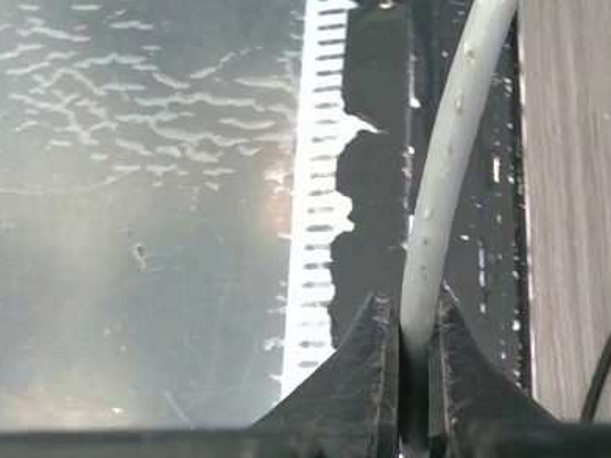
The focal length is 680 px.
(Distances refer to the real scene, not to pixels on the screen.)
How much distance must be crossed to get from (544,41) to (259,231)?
7.88 inches

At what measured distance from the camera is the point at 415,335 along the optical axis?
0.114 m

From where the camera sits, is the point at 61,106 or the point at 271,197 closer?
the point at 271,197

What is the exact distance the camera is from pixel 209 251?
40.6 cm

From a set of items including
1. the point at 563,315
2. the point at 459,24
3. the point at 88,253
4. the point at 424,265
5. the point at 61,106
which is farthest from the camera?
the point at 61,106

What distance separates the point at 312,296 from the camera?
0.377 m

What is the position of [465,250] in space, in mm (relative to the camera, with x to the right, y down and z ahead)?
(87, 11, 358)

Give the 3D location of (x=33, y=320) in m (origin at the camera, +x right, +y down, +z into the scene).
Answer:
(-0.157, 0.054, 0.431)

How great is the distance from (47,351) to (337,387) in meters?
0.366

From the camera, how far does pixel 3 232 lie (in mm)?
457

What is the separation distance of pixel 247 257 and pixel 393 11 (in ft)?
0.571

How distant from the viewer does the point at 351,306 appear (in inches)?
14.50

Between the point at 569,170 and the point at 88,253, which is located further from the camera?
the point at 88,253

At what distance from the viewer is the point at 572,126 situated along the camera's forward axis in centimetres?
35.7

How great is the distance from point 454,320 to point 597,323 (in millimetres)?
239

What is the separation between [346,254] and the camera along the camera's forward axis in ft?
1.238

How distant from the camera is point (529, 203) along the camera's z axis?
1.159 ft

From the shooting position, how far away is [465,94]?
10.4 centimetres

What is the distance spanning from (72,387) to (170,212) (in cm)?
11.2

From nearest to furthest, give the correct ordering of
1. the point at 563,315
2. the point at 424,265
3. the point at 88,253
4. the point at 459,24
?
the point at 424,265 → the point at 563,315 → the point at 459,24 → the point at 88,253

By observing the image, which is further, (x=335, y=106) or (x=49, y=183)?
(x=49, y=183)

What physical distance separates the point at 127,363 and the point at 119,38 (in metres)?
0.216

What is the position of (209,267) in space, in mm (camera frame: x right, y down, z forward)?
(-53, 22, 403)
